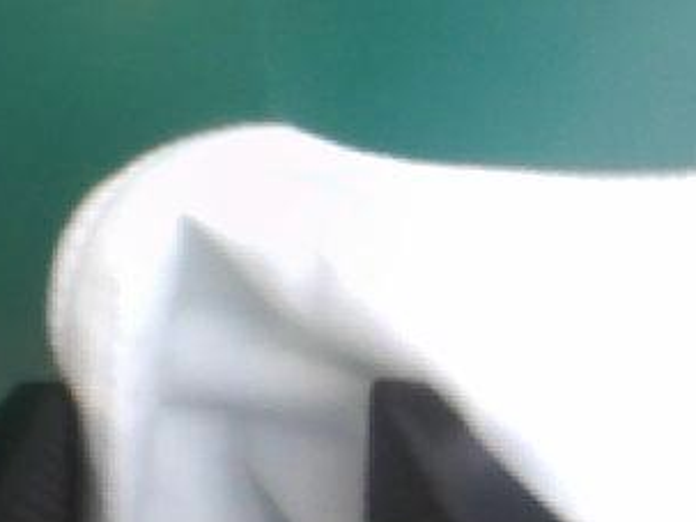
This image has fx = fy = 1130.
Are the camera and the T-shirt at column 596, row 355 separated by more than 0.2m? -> no
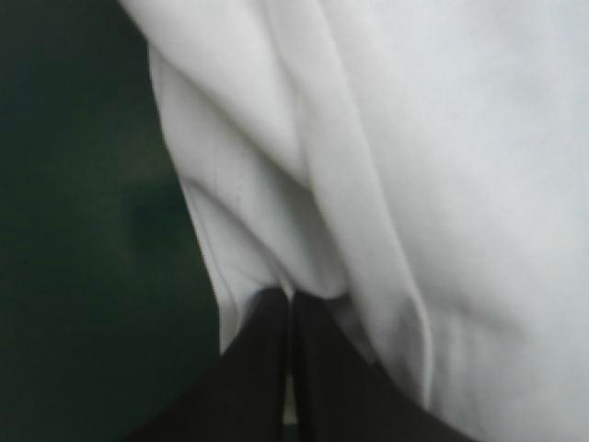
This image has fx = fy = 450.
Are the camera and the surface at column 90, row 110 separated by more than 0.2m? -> no
